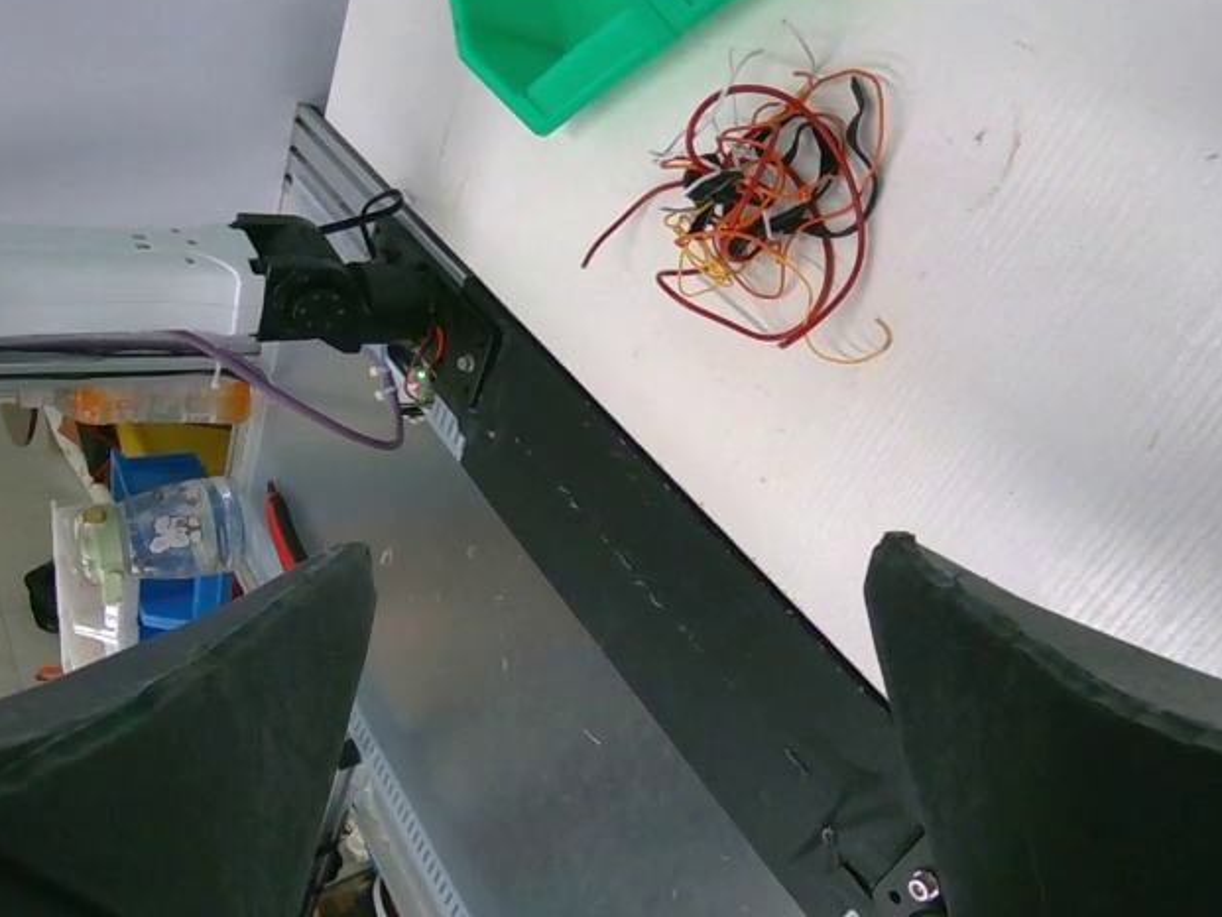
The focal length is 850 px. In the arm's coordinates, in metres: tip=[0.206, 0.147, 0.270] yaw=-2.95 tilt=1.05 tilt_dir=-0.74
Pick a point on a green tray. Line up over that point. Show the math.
Green tray: pixel (530, 42)
Going straight down, the gripper lands at: (1109, 447)
Gap right in the image ≈ -0.317 m
Gap up in the image ≈ 0.224 m
Image right, in the arm's axes = (cos(yaw), sin(yaw)) = (cos(-2.95), sin(-2.95)) = (-0.982, -0.190)
Image up, in the arm's axes = (-sin(yaw), cos(yaw)) = (0.190, -0.982)
Move = gap right × image right + gap up × image up = -0.317 × (-0.982, -0.190) + 0.224 × (0.190, -0.982) = (0.354, -0.160) m
Target = tip + move = (0.206, 0.147) + (0.354, -0.160) = (0.560, -0.013) m
Length of the move = √(0.354² + (-0.160)²) = 0.388 m
Lined up before moving (within 0.02 m)? 0.388 ≥ 0.02, so no
